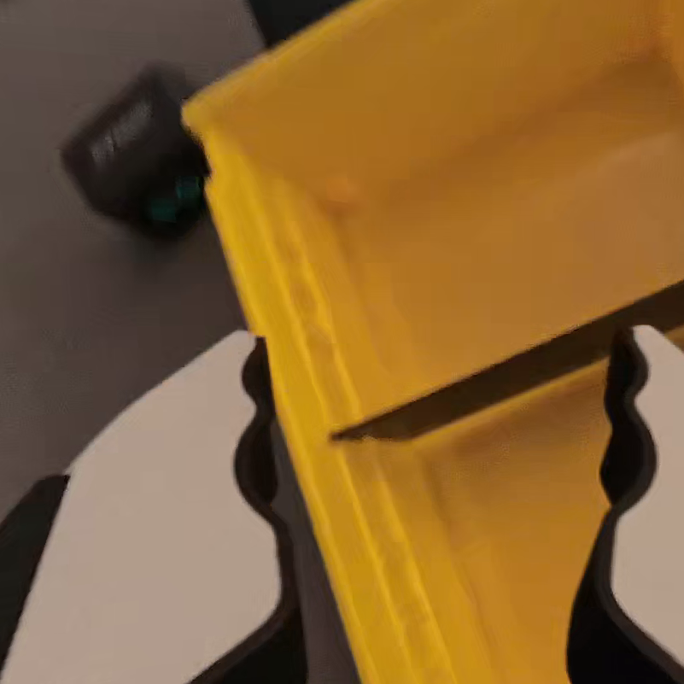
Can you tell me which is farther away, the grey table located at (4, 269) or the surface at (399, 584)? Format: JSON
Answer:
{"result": "grey table located at (4, 269)"}
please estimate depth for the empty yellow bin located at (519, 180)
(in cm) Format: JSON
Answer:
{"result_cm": 33.2}
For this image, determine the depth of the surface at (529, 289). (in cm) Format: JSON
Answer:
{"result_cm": 31.8}
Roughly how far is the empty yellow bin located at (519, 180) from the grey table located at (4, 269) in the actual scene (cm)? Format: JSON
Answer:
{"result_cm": 32.0}
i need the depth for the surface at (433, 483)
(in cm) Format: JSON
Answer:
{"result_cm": 31.9}
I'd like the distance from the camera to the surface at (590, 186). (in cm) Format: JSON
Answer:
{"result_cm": 31.5}
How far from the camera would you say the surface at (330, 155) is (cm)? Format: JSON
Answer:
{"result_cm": 32.7}
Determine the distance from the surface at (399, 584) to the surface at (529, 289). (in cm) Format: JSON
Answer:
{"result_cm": 15.0}
